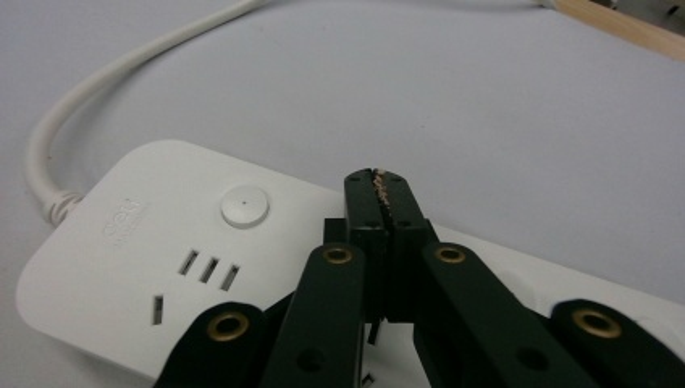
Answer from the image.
the round button seen at [244, 204] observed depth - 110 mm
estimated depth of the white power strip seen at [162, 267] - 97 mm
the point at [309, 251] distance from viewpoint - 104 mm
the point at [36, 188] z-depth - 120 mm
the point at [680, 272] z distance from camera - 149 mm
the white power strip seen at [162, 267]–the round button seen at [244, 204] distance - 29 mm
